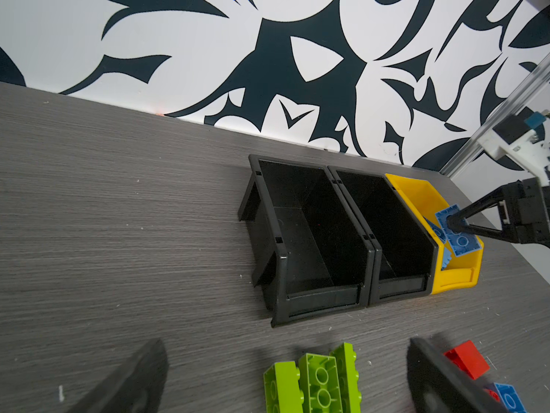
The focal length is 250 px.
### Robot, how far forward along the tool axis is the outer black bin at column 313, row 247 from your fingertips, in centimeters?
24 centimeters

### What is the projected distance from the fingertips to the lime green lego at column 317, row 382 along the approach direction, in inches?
3 inches

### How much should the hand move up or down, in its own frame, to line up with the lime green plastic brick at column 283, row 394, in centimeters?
down by 12 centimeters

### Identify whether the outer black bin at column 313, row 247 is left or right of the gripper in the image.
right

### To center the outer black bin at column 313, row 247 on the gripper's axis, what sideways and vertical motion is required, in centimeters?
right by 5 centimeters / down by 11 centimeters

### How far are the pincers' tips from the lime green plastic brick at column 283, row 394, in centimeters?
13 centimeters

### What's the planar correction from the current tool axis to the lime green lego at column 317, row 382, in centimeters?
right by 3 centimeters / down by 13 centimeters

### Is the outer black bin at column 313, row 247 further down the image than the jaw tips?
no

